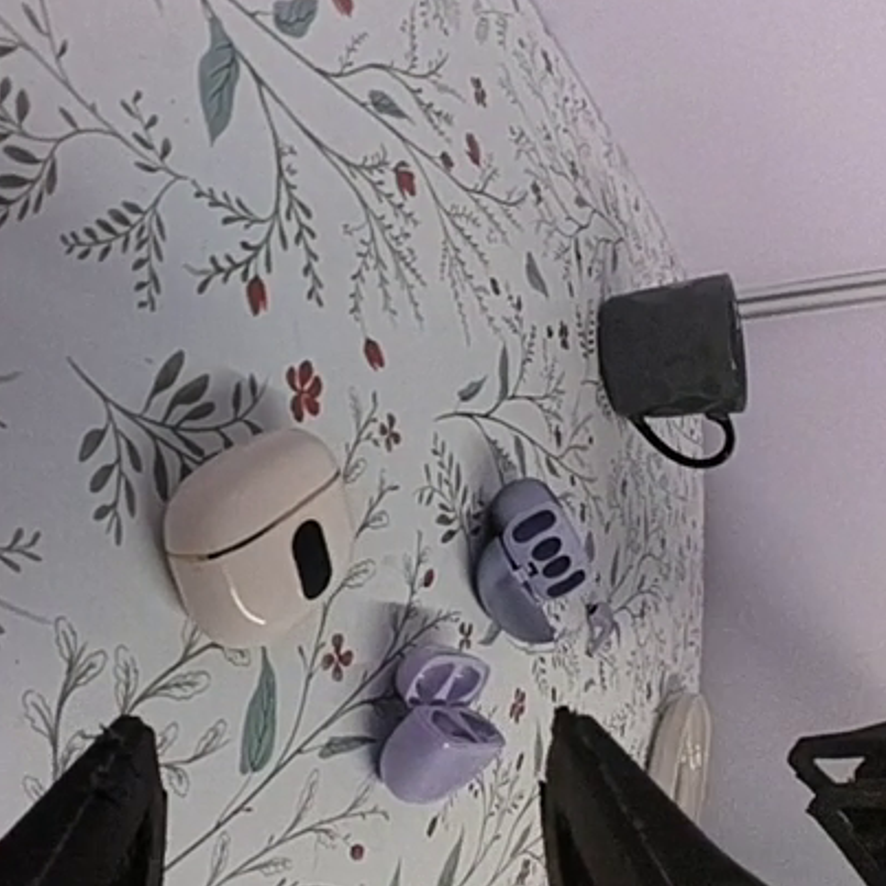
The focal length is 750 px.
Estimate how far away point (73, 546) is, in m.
0.14
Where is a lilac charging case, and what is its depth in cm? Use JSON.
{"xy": [443, 741], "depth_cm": 20.4}
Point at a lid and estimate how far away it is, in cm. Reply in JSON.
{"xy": [258, 482], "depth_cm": 16.2}
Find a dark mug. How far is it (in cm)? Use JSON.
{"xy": [669, 339], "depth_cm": 43.0}
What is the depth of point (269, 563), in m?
0.16
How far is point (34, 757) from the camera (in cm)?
12.7
